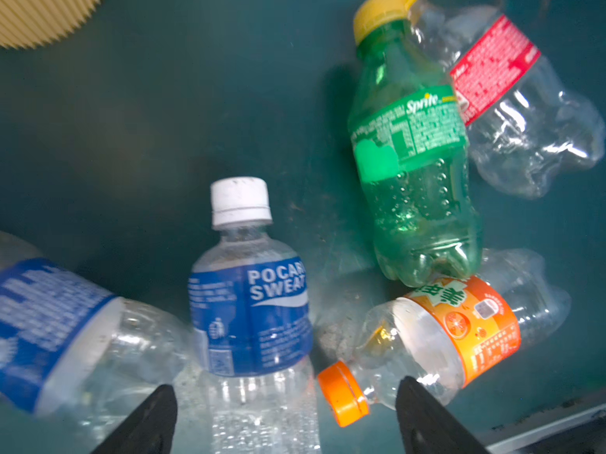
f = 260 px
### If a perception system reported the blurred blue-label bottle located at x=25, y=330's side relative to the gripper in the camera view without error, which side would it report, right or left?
Left

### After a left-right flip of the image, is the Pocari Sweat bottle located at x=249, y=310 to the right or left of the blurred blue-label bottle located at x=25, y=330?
Left

